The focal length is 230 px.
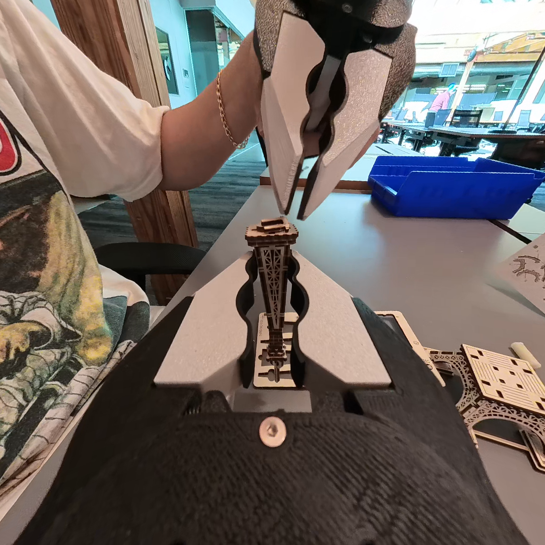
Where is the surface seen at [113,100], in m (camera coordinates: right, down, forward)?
(-0.175, -0.190, 0.252)

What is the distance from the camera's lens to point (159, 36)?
348.6 centimetres

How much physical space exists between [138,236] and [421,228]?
3.110ft

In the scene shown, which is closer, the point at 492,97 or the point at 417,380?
the point at 417,380

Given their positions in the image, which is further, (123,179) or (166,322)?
(123,179)

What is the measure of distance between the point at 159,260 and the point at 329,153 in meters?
0.40

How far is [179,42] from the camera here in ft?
12.98

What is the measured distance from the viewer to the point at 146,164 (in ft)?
0.92

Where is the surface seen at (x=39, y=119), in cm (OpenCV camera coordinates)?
(-23.5, -15.4, 23.1)

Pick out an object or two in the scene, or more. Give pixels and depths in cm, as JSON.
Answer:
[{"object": "blue bin", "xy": [454, 188], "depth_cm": 48.9}, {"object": "grey table", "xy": [398, 280], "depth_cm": 33.4}, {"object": "tower spire", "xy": [272, 283], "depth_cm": 13.5}]

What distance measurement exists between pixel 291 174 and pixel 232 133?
17.7cm

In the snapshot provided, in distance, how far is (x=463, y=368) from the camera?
0.19 meters

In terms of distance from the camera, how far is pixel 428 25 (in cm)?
457.3

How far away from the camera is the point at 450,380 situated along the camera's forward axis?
20.7 cm

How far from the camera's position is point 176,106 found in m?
3.94

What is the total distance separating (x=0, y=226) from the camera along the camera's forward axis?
18.4 cm

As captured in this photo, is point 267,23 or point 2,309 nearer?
point 267,23

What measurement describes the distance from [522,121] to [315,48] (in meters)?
6.43
